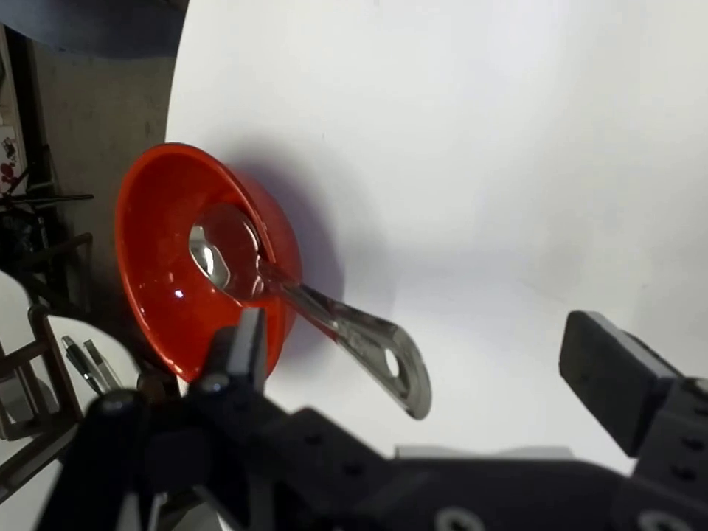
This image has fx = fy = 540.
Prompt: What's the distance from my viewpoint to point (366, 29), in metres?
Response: about 0.281 metres

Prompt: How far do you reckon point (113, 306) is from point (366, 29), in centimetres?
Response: about 174.7 centimetres

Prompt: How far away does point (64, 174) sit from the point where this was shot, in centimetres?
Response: about 175.3 centimetres

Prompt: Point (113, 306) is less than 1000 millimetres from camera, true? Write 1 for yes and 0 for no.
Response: 0

